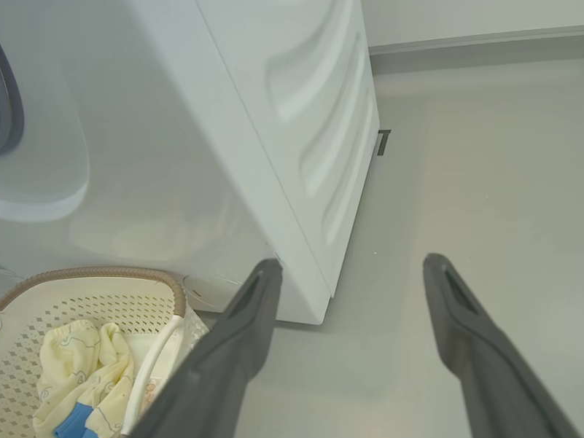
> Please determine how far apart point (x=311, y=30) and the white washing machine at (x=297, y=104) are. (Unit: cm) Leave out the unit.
9.1
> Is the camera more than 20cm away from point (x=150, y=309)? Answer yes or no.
Yes.
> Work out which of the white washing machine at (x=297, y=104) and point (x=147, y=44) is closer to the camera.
point (x=147, y=44)
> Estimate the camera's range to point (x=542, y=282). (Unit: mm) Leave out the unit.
427
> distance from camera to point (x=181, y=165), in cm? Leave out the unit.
28.3
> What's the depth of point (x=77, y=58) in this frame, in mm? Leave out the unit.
231
